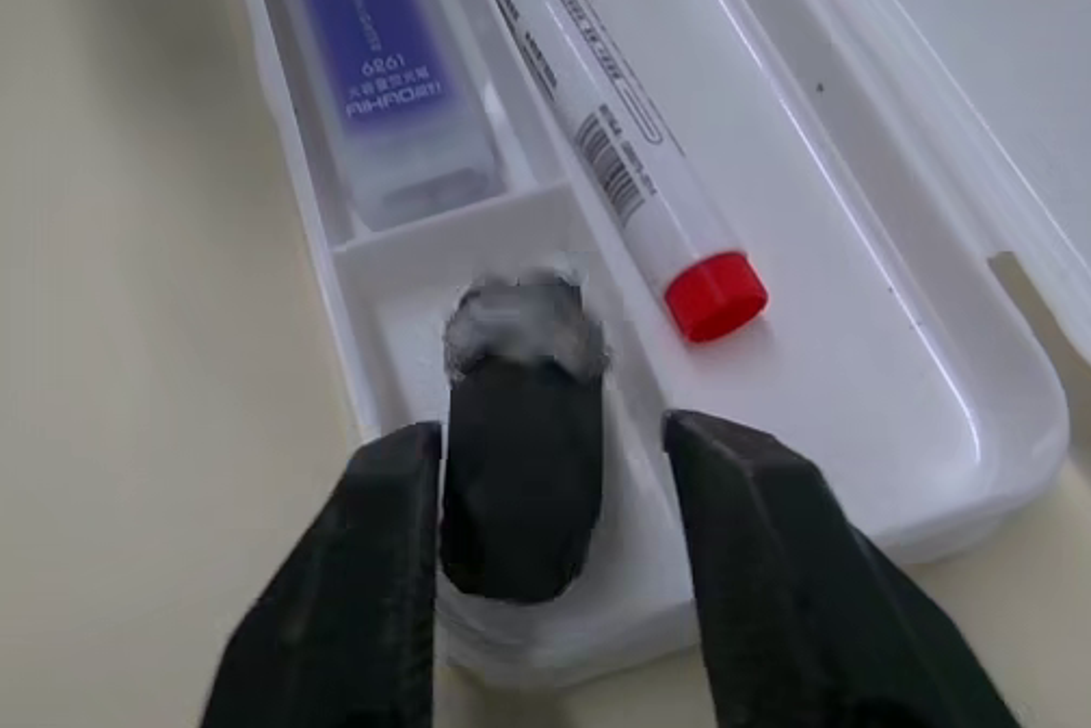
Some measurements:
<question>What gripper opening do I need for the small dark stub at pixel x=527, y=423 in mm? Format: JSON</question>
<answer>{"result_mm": 19}</answer>
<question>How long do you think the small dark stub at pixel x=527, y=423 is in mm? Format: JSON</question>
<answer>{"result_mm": 40}</answer>
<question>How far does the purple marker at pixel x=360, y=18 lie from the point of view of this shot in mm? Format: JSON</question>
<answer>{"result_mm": 144}</answer>
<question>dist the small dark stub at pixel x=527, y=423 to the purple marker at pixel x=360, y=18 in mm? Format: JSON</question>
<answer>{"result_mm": 83}</answer>
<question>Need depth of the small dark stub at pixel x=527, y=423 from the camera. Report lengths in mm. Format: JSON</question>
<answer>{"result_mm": 99}</answer>
